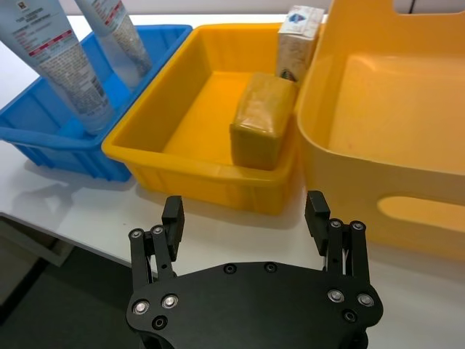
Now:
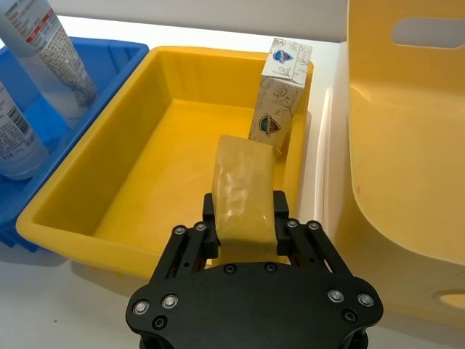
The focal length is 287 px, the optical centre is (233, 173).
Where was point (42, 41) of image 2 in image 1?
[115, 23]
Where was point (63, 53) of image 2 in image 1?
[129, 33]
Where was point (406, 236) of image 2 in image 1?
[409, 166]
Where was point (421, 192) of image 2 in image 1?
[429, 132]
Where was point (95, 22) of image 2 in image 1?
[149, 17]
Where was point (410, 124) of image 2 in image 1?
[426, 78]
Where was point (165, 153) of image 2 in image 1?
[206, 111]
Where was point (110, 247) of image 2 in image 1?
[164, 157]
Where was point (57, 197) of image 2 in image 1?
[127, 132]
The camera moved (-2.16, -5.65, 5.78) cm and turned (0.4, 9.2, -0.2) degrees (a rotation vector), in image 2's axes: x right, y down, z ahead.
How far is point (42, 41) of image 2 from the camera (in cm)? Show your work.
In image 1: (115, 23)
Lens distortion: small
Without the rotation = (115, 23) rotated by (-0.4, -9.2, 0.2) degrees = (58, 12)
Shift in y = 12 - 41 = -29 px
Pixels from centre = 12 - 173 = -161 px
Depth = (focal length * move down - pixels from centre * move ahead) / shift = (287 * (-5.65) - (-161) * 5.78) / (-29) = (-1621.55 - (-930.58)) / (-29) = -690.97 / (-29) = 23.8 cm
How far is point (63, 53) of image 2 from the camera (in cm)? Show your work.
In image 1: (129, 33)
Lens distortion: small
Without the rotation = (129, 33) rotated by (-0.4, -9.2, 0.2) degrees = (74, 25)
Shift in y = 25 - 53 = -28 px
Pixels from centre = 25 - 173 = -148 px
Depth = (focal length * move down - pixels from centre * move ahead) / shift = (287 * (-5.65) - (-148) * 5.78) / (-28) = (-1621.55 - (-855.44)) / (-28) = -766.11 / (-28) = 27.4 cm
